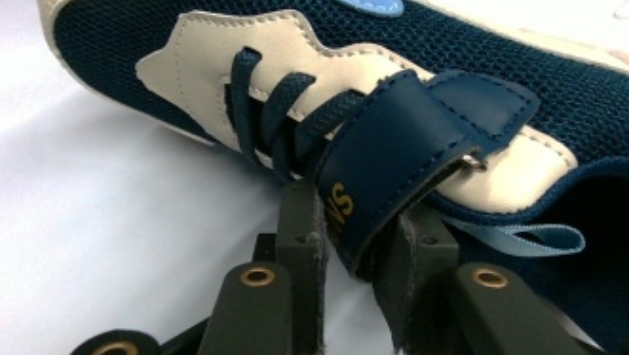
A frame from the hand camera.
Of the two, the sneaker @ (525, 80) and point (460, 297), the one nearest the camera is point (460, 297).
Of the two, point (392, 354) and point (369, 12), the one nearest the camera is point (369, 12).
Of the two, point (384, 40) and point (189, 86), the one nearest the camera is point (384, 40).
Of the two, point (333, 48) and point (400, 234), the one nearest the camera is point (400, 234).
